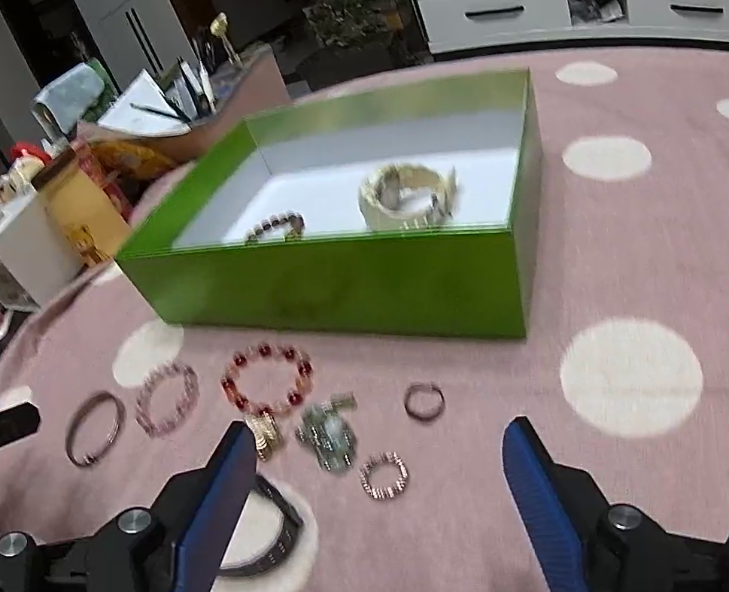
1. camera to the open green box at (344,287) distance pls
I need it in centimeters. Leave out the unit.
24.2
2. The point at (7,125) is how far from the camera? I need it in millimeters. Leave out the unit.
2632
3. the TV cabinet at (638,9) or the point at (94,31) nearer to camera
TV cabinet at (638,9)
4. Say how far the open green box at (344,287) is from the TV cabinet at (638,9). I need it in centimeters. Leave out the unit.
184.8
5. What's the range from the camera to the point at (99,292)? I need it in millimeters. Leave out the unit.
438
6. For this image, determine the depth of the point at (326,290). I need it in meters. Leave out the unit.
0.248
